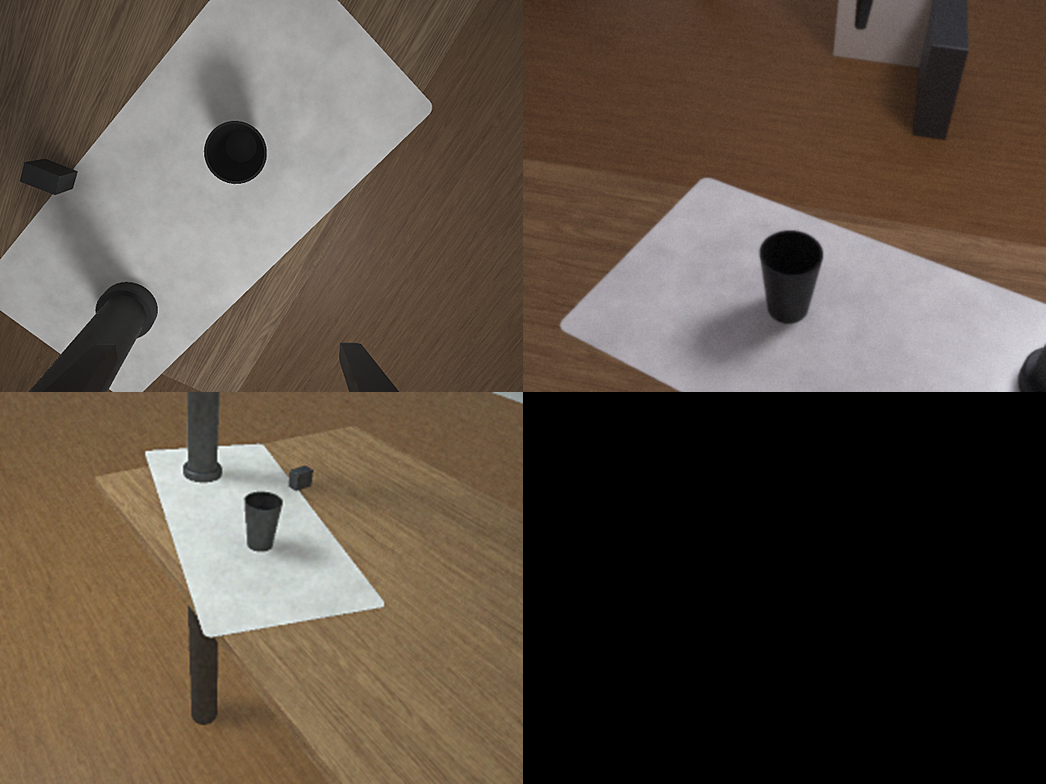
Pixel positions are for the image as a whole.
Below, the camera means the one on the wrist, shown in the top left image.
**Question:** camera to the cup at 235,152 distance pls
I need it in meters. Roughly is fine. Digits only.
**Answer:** 0.45

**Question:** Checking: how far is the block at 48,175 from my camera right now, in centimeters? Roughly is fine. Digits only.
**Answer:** 42

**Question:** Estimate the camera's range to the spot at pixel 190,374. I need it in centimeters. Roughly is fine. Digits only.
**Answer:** 53

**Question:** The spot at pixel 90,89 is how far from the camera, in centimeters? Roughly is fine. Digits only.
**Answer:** 43

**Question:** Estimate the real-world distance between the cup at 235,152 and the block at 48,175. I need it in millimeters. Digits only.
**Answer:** 245

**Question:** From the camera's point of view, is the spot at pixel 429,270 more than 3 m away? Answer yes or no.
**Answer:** no

